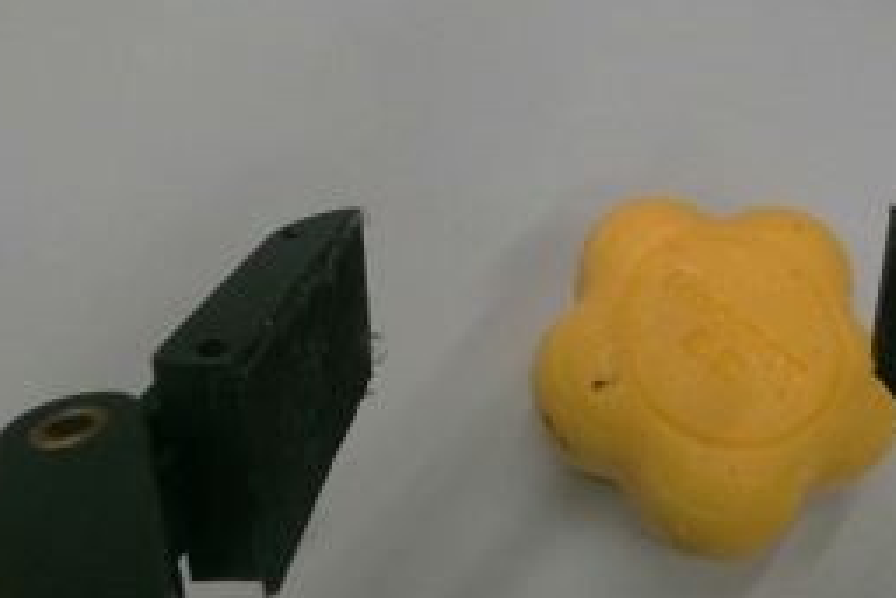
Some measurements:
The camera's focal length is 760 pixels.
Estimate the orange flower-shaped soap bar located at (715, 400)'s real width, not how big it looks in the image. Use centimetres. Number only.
6.1
